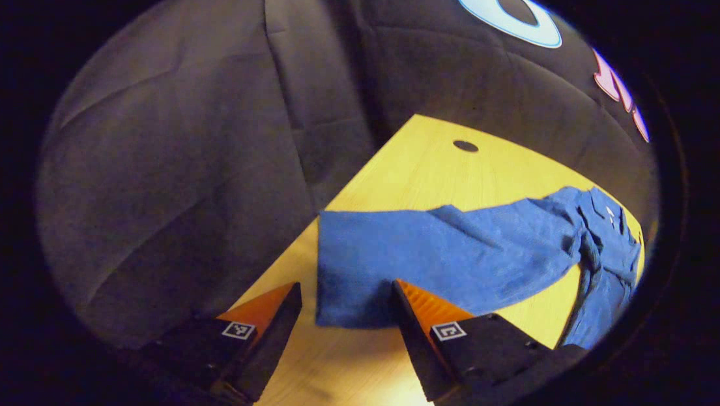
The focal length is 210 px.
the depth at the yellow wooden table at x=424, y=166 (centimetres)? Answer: Around 30.1 cm.
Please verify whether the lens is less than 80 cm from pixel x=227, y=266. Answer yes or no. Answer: Yes.
